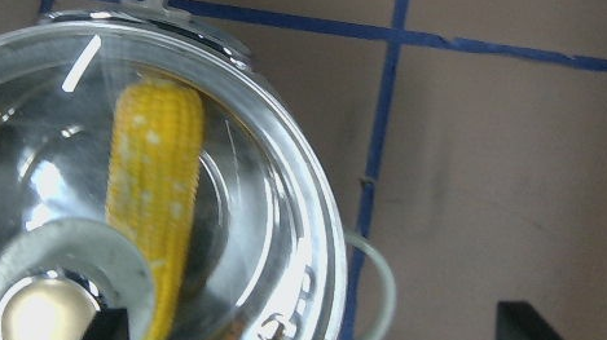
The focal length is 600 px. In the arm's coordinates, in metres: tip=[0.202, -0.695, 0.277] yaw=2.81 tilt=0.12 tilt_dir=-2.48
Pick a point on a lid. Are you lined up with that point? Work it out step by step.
Lid: pixel (4, 185)
Spot straight below the gripper: (263, 190)
Error right in the image ~ -0.160 m
Error up in the image ~ 0.006 m
Image right, in the arm's axes = (cos(yaw), sin(yaw)) = (cos(2.81), sin(2.81)) = (-0.946, 0.326)
Image up, in the arm's axes = (-sin(yaw), cos(yaw)) = (-0.326, -0.946)
Move = error right * image right + error up * image up = -0.160 * (-0.946, 0.326) + 0.006 * (-0.326, -0.946) = (0.149, -0.058) m
New position = tip + move = (0.202, -0.695) + (0.149, -0.058) = (0.351, -0.753) m
Length of the move = sqrt(0.149**2 + (-0.058)**2) = 0.160 m
Lined up (within 0.02 m)? 0.160 >= 0.02, so no
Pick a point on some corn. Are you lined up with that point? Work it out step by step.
Corn: pixel (159, 113)
Spot straight below the gripper: (263, 190)
Error right in the image ~ -0.058 m
Error up in the image ~ 0.051 m
Image right, in the arm's axes = (cos(yaw), sin(yaw)) = (cos(2.81), sin(2.81)) = (-0.946, 0.326)
Image up, in the arm's axes = (-sin(yaw), cos(yaw)) = (-0.326, -0.946)
Move = error right * image right + error up * image up = -0.058 * (-0.946, 0.326) + 0.051 * (-0.326, -0.946) = (0.038, -0.067) m
New position = tip + move = (0.202, -0.695) + (0.038, -0.067) = (0.240, -0.762) m
Length of the move = sqrt(0.038**2 + (-0.067)**2) = 0.077 m
Lined up (within 0.02 m)? 0.077 >= 0.02, so no
